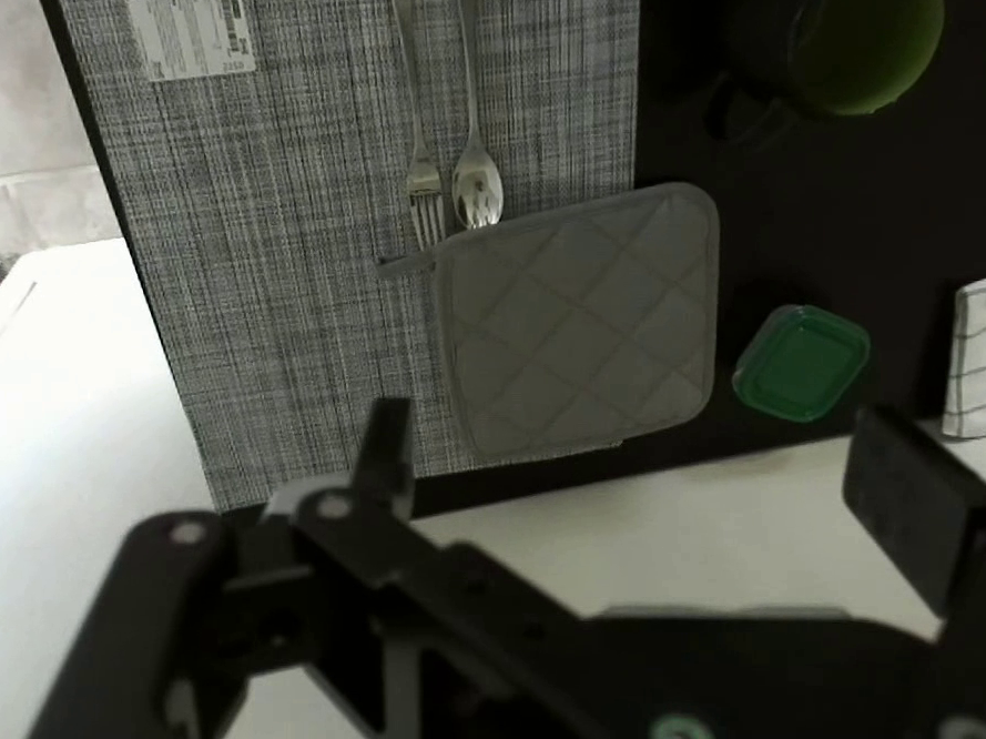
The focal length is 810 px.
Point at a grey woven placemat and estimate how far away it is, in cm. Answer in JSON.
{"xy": [258, 158], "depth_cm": 50.3}
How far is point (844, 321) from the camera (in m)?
0.606
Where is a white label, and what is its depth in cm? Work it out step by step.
Position in the image: (189, 24)
Edges: (137, 41), (248, 29)
Span in pixels = sqrt((248 - 137)^2 + (41 - 29)^2) = 112 px
Real span ≈ 6.2 cm
Depth = focal length * real span / span in pixels = 810 * 6.2 / 112 = 44.8 cm
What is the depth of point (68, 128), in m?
1.171
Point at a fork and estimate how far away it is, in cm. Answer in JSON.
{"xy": [426, 185], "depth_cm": 52.5}
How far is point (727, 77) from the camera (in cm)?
49.5
